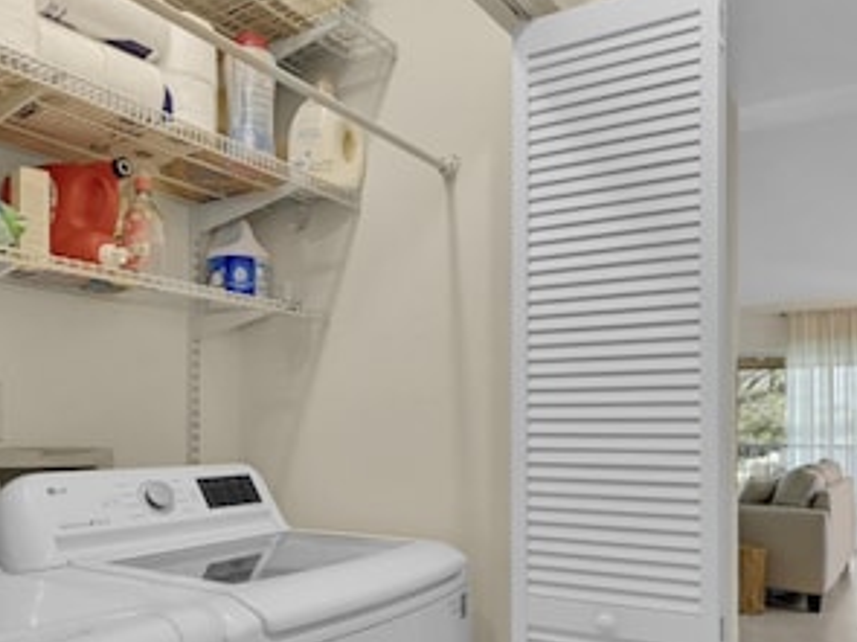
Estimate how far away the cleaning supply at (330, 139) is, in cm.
198.2
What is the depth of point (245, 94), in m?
1.85
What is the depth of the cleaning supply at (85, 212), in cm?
164.1
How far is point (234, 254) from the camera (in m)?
1.97
